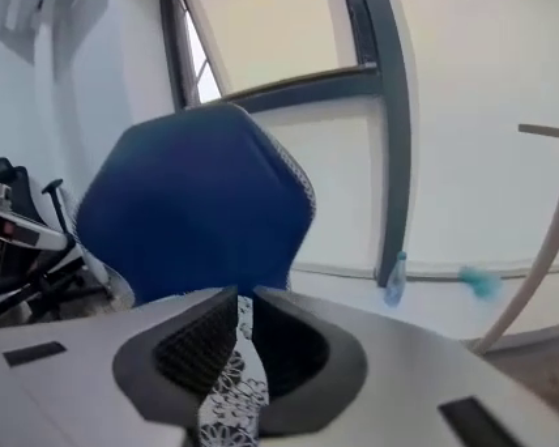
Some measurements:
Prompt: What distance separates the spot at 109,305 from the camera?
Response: 97.5 cm

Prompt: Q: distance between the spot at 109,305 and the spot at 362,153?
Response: 163.4 cm

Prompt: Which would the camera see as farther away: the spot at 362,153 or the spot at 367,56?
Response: the spot at 362,153

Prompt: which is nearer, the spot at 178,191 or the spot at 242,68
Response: the spot at 178,191

